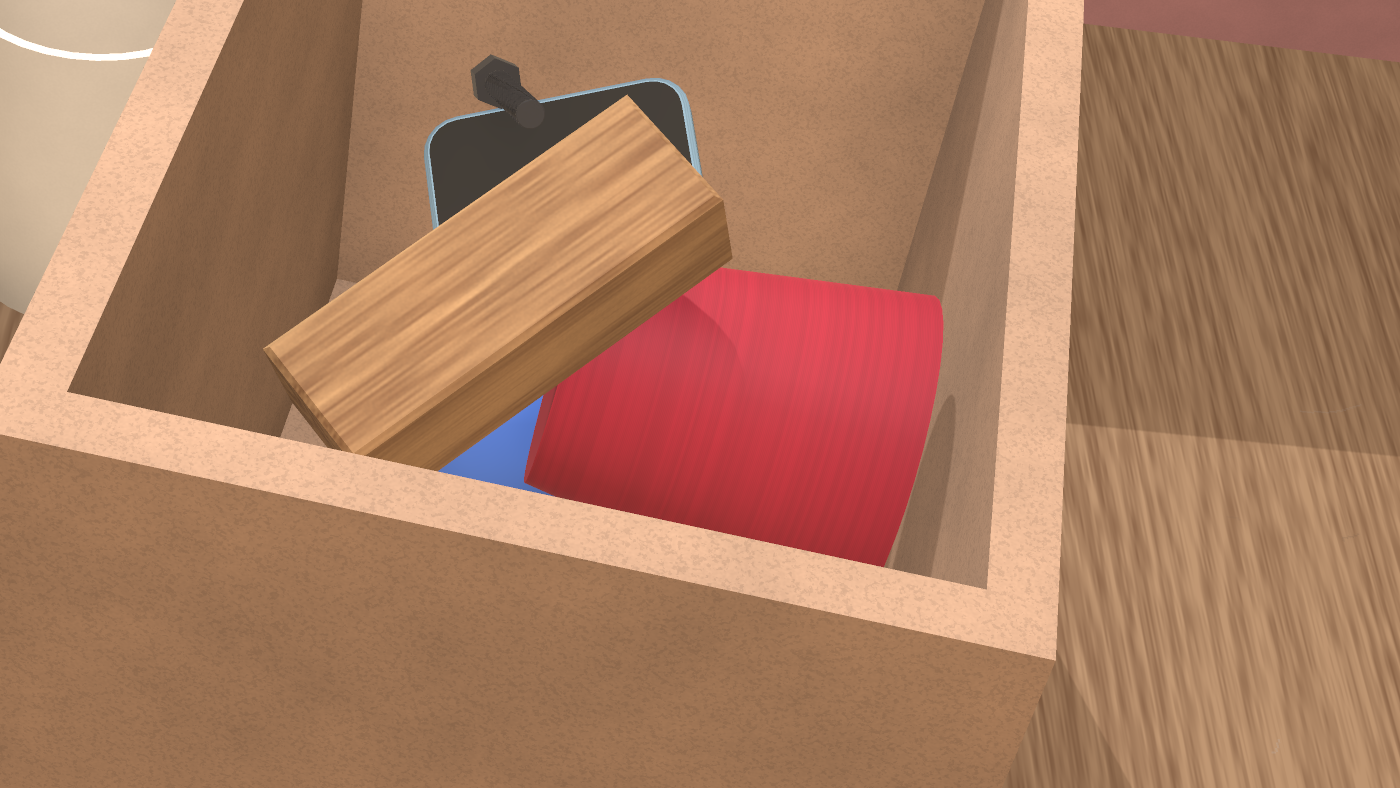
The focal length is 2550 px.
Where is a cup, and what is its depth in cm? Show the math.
Position in the image: (755, 413)
Opposite edges: (589, 362), (926, 435)
Size in the image = √((926 − 589)² + (435 − 362)²) = 345 px
Actual size ≈ 7.6 cm
Depth = focal length × actual size / size in the image = 2550 × 7.6 / 345 = 56.2 cm
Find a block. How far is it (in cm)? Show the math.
Position in the image: (506, 296)
Opposite edges: (316, 433), (695, 169)
Size in the image = √((695 − 316)² + (433 − 169)²) = 462 px
Actual size ≈ 9.8 cm
Depth = focal length × actual size / size in the image = 2550 × 9.8 / 462 = 54.1 cm
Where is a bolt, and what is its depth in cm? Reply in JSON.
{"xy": [506, 91], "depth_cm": 68.0}
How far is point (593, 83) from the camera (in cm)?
74.7
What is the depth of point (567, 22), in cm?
73.3
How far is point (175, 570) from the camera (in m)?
0.478
